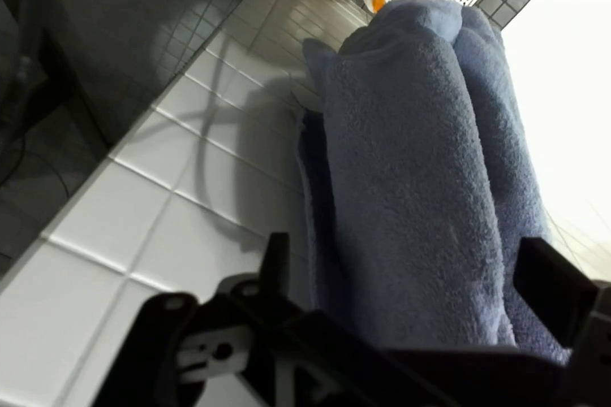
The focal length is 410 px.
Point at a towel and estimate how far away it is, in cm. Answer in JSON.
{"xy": [424, 196], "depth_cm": 24.7}
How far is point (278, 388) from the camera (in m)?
0.097
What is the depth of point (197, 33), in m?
1.192
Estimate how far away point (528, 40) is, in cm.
118.5
